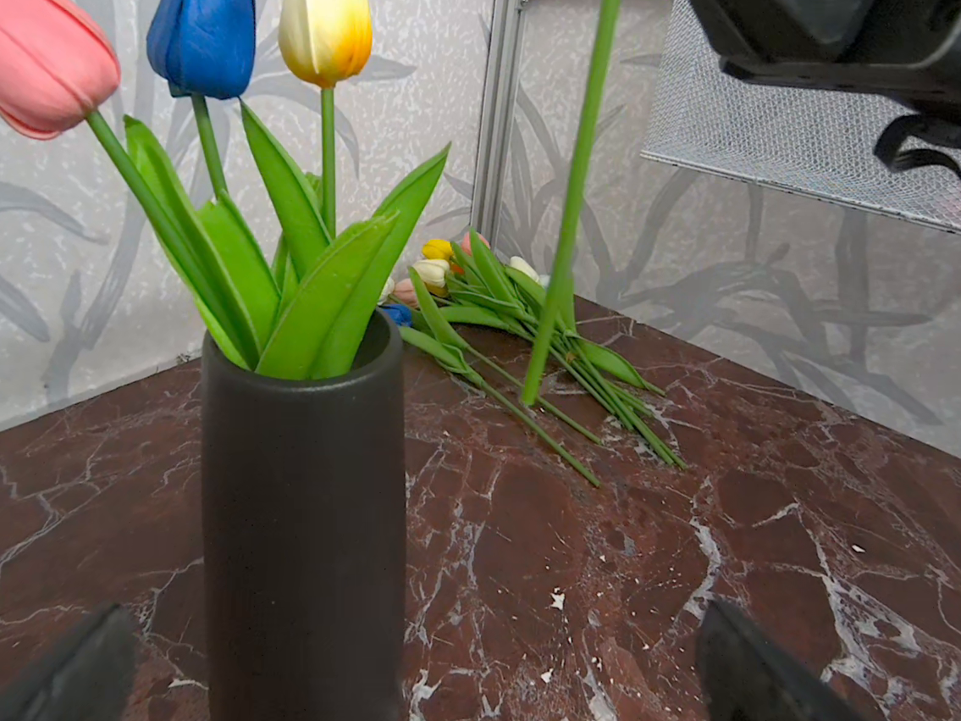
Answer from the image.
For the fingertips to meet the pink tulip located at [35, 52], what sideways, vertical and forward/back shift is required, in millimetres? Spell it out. ninety-nine millimetres to the left, seventy-seven millimetres up, one hundred four millimetres forward
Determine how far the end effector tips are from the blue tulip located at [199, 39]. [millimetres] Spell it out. one hundred sixty-seven millimetres
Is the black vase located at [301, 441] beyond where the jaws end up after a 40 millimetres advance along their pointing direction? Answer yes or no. yes
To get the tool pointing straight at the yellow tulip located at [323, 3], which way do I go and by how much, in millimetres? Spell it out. twenty-seven millimetres to the left, eighty-eight millimetres up
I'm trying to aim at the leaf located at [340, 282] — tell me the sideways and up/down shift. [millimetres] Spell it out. twenty-one millimetres to the left, fourteen millimetres up
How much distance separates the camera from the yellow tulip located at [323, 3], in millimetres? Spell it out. one hundred eighty-nine millimetres
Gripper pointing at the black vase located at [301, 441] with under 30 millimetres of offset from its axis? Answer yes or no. no
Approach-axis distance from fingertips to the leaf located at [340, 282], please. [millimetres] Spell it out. one hundred six millimetres
